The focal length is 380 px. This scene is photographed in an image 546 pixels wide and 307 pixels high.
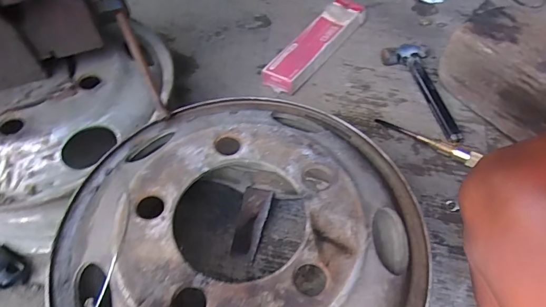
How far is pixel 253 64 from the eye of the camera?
92.6 cm

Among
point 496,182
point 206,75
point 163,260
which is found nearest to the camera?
point 496,182

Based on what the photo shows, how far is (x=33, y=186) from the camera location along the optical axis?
513 millimetres

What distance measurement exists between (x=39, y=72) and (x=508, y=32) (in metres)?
0.816

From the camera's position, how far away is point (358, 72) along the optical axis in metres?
0.881

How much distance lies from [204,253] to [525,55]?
65.8cm

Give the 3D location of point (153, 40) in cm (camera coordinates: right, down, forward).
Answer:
(-22.0, -20.9, 69.2)

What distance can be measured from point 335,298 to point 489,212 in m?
0.164

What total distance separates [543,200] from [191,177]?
34.4 cm

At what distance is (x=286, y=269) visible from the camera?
0.386 metres

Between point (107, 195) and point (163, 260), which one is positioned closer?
point (163, 260)

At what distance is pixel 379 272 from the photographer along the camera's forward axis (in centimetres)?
39.5

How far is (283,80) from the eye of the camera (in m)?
0.813

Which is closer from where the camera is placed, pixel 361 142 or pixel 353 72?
pixel 361 142

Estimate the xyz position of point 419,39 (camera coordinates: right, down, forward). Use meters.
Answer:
(0.374, -0.291, 0.956)

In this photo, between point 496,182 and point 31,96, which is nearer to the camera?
point 496,182

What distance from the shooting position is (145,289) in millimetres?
373

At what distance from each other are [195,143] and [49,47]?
265 millimetres

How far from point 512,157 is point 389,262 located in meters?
0.232

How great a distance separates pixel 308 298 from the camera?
0.368 metres

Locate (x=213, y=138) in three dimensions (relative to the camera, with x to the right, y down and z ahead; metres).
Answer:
(-0.078, -0.020, 0.493)

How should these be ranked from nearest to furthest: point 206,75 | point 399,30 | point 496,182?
point 496,182, point 206,75, point 399,30

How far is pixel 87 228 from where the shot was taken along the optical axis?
1.435 ft
